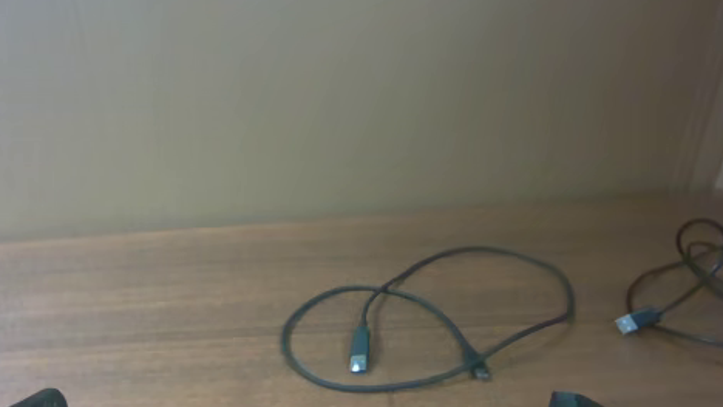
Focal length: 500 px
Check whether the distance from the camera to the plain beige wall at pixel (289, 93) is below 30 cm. No.
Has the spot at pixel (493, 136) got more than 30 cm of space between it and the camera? Yes.
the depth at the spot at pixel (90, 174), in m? 0.589 m.
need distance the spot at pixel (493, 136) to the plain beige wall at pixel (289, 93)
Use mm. 253 mm.
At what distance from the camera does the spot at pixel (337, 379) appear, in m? 0.362 m.
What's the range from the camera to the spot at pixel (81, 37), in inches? 20.9 in.
